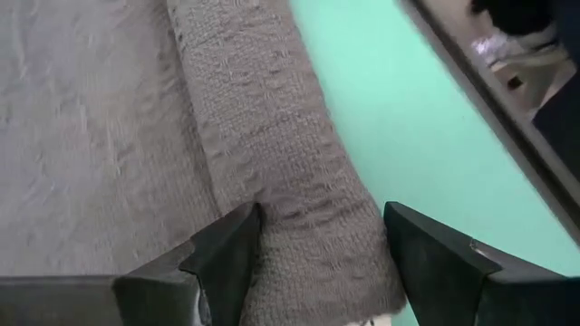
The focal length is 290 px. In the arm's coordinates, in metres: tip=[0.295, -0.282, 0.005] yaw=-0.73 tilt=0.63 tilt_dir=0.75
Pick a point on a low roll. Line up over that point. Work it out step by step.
Low roll: pixel (282, 154)
Going straight down, the gripper lands at: (319, 216)
Error right in the picture: about -0.014 m
Error up in the picture: about 0.021 m
Picture right, in the arm's axes = (cos(yaw), sin(yaw)) = (cos(-0.73), sin(-0.73)) = (0.745, -0.667)
Picture up, in the arm's axes = (-sin(yaw), cos(yaw)) = (0.667, 0.745)
Move = error right * picture right + error up * picture up = -0.014 * (0.745, -0.667) + 0.021 * (0.667, 0.745) = (0.004, 0.025) m
Goal = tip + move = (0.295, -0.282) + (0.004, 0.025) = (0.299, -0.257) m
Distance to move = sqrt(0.004^2 + 0.025^2) = 0.025 m
Lined up before the move (within 0.02 m)? 0.025 >= 0.02, so no
